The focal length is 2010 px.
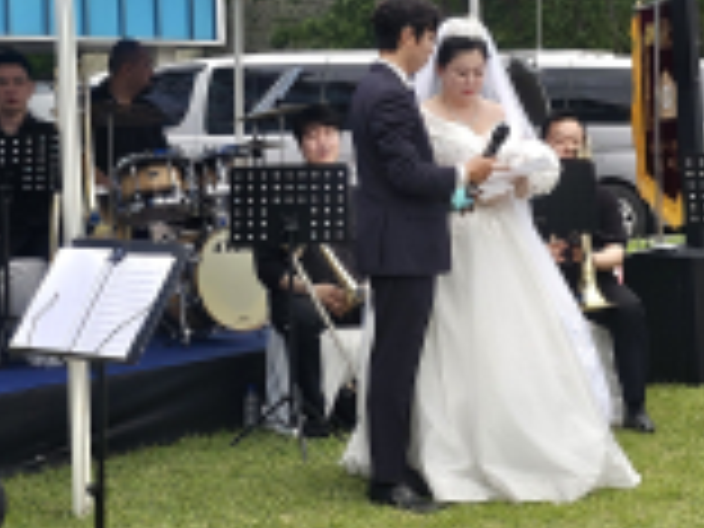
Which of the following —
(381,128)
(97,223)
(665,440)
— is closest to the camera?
(381,128)

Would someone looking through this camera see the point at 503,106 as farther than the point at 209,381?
No

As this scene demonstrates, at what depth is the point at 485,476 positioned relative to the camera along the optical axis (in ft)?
23.0

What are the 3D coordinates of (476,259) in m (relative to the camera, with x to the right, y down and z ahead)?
(0.43, -0.02, 7.01)

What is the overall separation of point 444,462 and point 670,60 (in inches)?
127

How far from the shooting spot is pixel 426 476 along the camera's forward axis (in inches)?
276

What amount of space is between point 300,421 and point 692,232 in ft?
7.02

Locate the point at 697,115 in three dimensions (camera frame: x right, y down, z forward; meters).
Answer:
(1.52, -0.66, 8.86)

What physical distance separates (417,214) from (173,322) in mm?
3020

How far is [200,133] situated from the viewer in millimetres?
15617

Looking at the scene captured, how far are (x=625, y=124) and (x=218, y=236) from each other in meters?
8.61

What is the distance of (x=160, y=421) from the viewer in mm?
8390

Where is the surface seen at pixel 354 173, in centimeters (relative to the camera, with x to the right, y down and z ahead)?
(1, -33, 725)

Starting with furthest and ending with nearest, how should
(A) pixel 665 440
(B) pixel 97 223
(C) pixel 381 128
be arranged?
(B) pixel 97 223, (A) pixel 665 440, (C) pixel 381 128

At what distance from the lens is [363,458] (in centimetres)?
745

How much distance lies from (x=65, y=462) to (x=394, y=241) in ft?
6.23

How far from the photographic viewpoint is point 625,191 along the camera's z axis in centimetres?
1756

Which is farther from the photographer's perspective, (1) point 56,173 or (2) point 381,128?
(1) point 56,173

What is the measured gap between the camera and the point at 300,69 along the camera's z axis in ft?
53.7

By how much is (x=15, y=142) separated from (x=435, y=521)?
287 cm

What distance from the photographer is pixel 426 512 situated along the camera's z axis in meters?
6.86

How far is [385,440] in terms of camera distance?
7.00 m

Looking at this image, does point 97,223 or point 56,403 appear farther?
point 97,223
